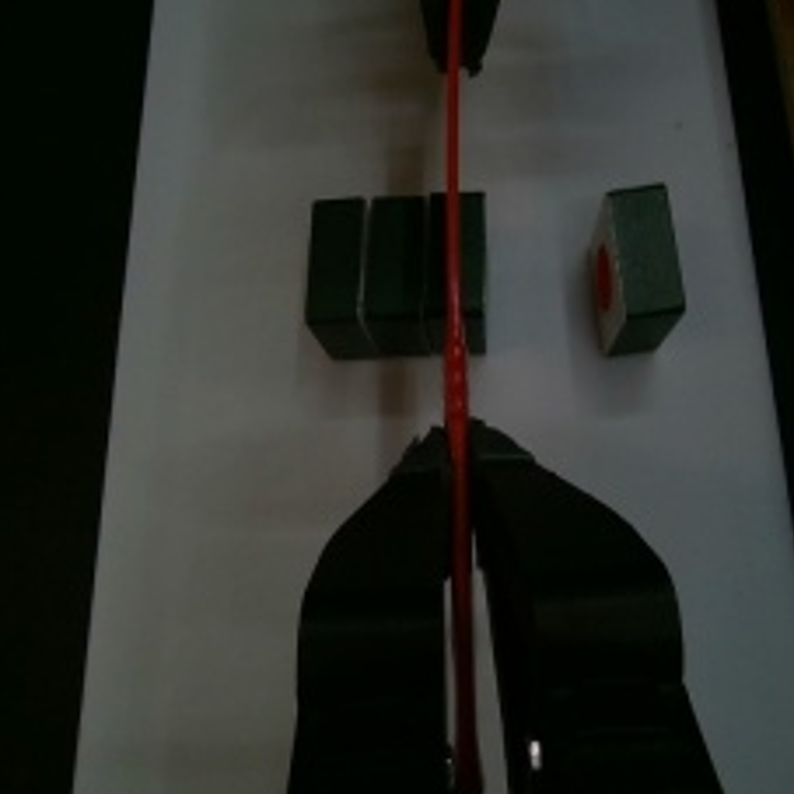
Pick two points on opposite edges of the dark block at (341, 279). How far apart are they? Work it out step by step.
True size ≈ 1.8 cm
Edge pixels: (310, 281), (362, 278)
Size in pixels = √((362 - 310)² + (281 - 278)²) = 52 px
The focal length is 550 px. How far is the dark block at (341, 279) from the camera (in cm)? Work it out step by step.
Distance from the camera = focal length · true size / size in pixels = 550 · 1.8 / 52 = 19.0 cm
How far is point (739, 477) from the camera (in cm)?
19.0
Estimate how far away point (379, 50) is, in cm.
24.2
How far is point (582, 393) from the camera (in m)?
0.202
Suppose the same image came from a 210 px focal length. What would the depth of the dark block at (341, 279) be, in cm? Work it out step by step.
Distance from the camera = focal length · true size / size in pixels = 210 · 1.8 / 52 = 7.3 cm
